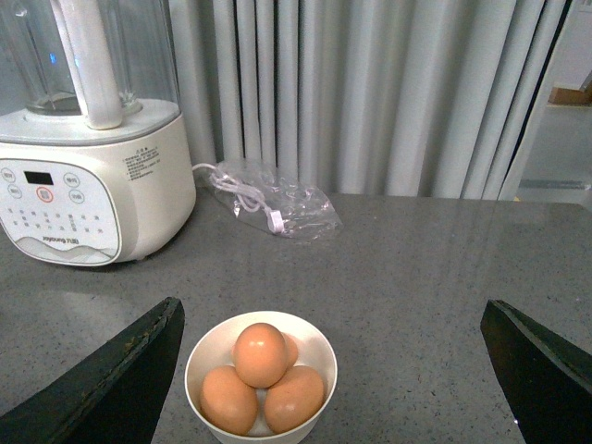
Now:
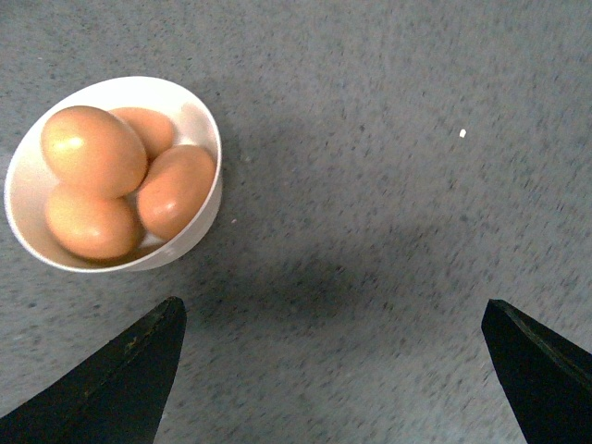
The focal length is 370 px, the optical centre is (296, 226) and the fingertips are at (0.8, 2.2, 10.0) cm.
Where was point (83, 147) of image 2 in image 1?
[263, 347]
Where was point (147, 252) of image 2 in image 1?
[257, 436]
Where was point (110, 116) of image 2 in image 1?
[281, 335]
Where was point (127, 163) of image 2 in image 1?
[279, 366]
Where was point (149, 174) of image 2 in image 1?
[283, 378]
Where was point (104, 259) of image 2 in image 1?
[226, 431]
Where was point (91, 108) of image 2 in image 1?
[272, 327]
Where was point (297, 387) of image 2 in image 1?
out of view
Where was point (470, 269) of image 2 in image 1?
out of view
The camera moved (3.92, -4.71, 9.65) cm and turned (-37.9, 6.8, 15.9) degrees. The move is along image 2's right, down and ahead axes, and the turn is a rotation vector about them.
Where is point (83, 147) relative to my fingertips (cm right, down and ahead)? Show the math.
Same point in image 1: (263, 347)
Lens distortion: small
With the camera's turn undone = (263, 347) rotated by (37.9, -6.8, -15.9) degrees = (217, 107)
Parallax in x = 217 − 83 = 134 px
Pixels from centre = 217 − 296 = -79 px
Depth = (focal length × move right − pixels from centre × move ahead) / parallax = (370 × 3.92 − (-79) × 9.65) / 134 = (1450.4 − (-762.35)) / 134 = 2212.75 / 134 = 16.5 cm
Right of the camera = (x − centre x) × depth / focal length = (83 − 296) × 16.5 / 370 = -9.5 cm
Down from the camera = (y − centre y) × depth / focal length = (147 − 226) × 16.5 / 370 = -3.5 cm
From the fingertips = (right, down, depth) − fingertips = (-9.5, -3.5, 16.5) − (0.8, 2.2, 10.0) = (-10.3, -5.7, 6.5) cm
Would the fingertips close on that exact spot? no
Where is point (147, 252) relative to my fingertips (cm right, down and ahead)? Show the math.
Same point in image 1: (257, 436)
Lens distortion: small
With the camera's turn undone = (257, 436) rotated by (37.9, -6.8, -15.9) degrees = (239, 183)
Parallax in x = 239 − 147 = 92 px
Pixels from centre = 239 − 296 = -57 px
Depth = (focal length × move right − pixels from centre × move ahead) / parallax = (370 × 3.92 − (-57) × 9.65) / 92 = (1450.4 − (-550.05)) / 92 = 2000.45 / 92 = 21.7 cm
Right of the camera = (x − centre x) × depth / focal length = (147 − 296) × 21.7 / 370 = -8.7 cm
Down from the camera = (y − centre y) × depth / focal length = (252 − 226) × 21.7 / 370 = 1.5 cm
From the fingertips = (right, down, depth) − fingertips = (-8.7, 1.5, 21.7) − (0.8, 2.2, 10.0) = (-9.5, -0.7, 11.7) cm
Would the fingertips close on that exact spot? no
